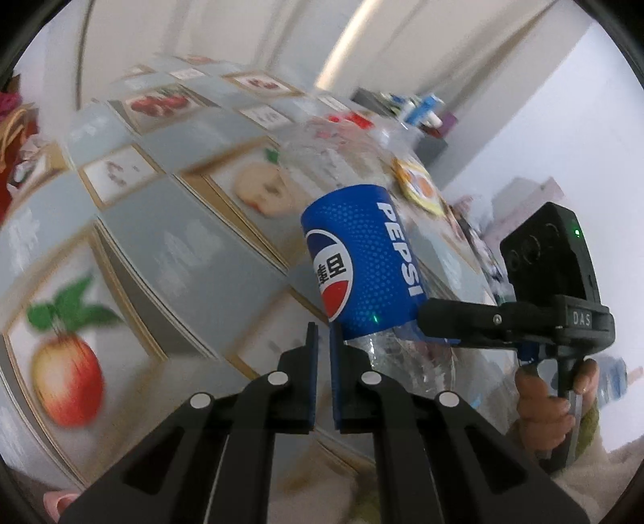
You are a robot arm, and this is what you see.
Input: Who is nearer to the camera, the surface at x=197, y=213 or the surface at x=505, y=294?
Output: the surface at x=197, y=213
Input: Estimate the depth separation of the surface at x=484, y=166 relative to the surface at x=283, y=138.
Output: about 888 millimetres
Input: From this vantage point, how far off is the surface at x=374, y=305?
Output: about 116 millimetres
